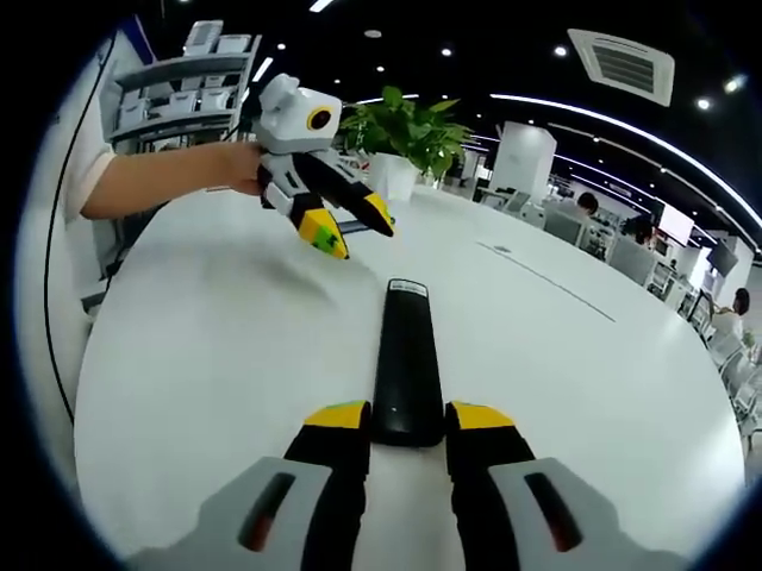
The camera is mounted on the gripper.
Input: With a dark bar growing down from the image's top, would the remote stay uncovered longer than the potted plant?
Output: yes
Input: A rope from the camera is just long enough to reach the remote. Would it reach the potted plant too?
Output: no
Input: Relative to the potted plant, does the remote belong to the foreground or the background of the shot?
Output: the foreground
